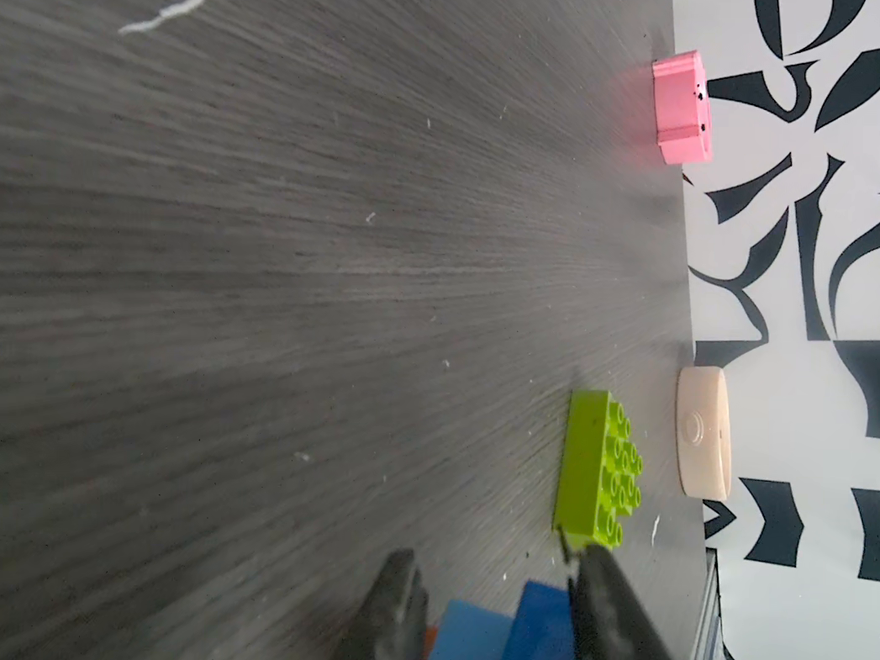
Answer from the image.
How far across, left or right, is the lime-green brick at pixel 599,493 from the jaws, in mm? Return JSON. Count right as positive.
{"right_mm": 49}
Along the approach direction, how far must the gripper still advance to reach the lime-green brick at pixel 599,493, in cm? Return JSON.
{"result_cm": 11.5}
